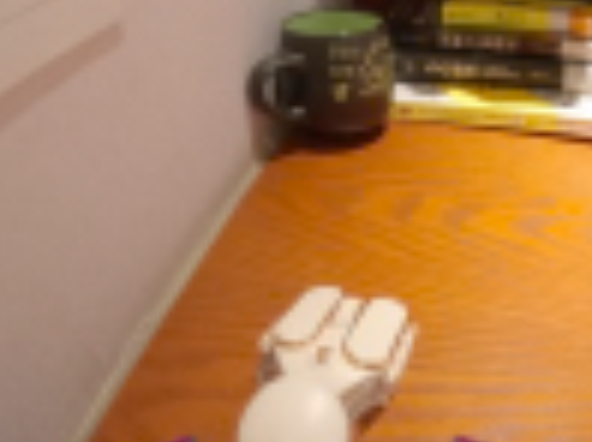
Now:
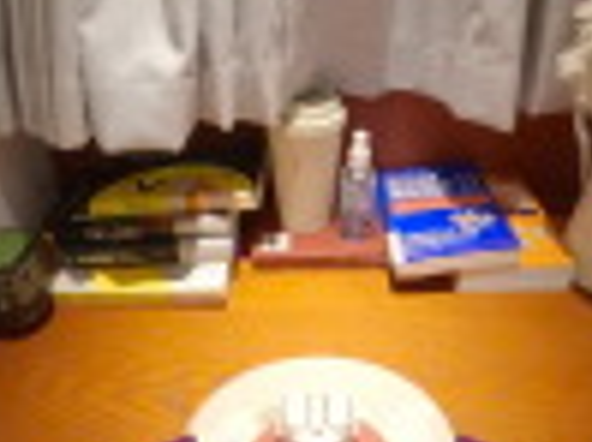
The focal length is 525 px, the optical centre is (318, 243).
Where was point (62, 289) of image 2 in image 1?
[404, 98]
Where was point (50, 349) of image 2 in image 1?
[393, 166]
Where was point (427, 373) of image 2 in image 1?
out of view
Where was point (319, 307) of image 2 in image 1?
out of view
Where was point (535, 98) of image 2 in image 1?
out of view
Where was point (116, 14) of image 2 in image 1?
out of view
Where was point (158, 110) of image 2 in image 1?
out of view
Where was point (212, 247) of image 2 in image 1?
out of view
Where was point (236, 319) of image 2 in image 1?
out of view
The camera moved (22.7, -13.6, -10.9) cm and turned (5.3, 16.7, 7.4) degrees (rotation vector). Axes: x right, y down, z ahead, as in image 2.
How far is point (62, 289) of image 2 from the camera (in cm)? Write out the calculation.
Match in image 1: (404, 98)
Lens distortion: too large to triangulate
Depth ≈ 56.0 cm
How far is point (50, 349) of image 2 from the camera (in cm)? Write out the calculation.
Match in image 1: (393, 166)
Lens distortion: too large to triangulate
Depth ≈ 50.6 cm
